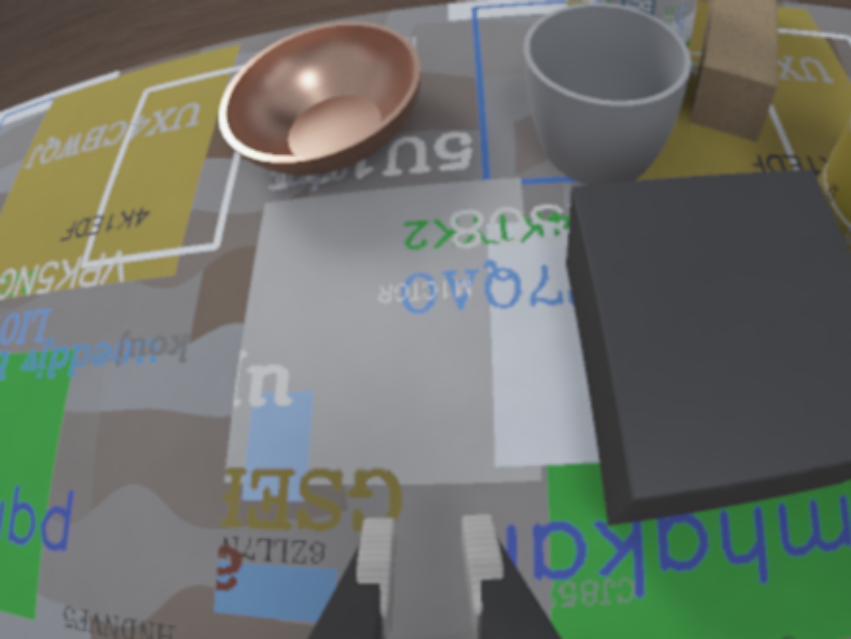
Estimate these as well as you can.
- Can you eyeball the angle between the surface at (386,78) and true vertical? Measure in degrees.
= 46
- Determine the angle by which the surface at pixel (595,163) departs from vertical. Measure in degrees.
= 10
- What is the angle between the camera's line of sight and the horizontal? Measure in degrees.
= 62
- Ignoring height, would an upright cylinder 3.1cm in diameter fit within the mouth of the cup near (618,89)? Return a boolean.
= true
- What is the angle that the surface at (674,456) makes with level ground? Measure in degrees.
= 0
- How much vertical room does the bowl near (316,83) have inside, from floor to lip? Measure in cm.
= 3.2
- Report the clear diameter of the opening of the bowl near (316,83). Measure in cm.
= 9.5
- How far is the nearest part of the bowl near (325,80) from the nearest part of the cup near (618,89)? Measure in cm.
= 5.0
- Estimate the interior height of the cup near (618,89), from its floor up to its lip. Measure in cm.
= 5.6
